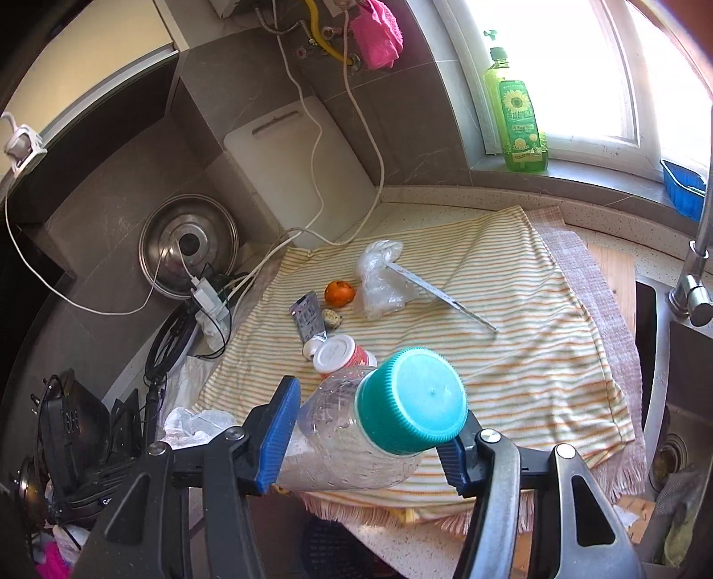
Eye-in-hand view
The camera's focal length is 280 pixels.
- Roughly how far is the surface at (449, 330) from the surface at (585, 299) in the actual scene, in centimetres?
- Roughly 18.7 cm in a straight line.
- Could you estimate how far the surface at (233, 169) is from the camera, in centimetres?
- Maybe 50.9 cm.
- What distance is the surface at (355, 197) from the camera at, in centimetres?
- Roughly 66.4 cm.
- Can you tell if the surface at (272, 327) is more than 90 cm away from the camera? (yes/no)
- no
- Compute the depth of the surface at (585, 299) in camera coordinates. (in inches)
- That's 10.0 in.
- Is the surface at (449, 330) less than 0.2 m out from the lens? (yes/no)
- no
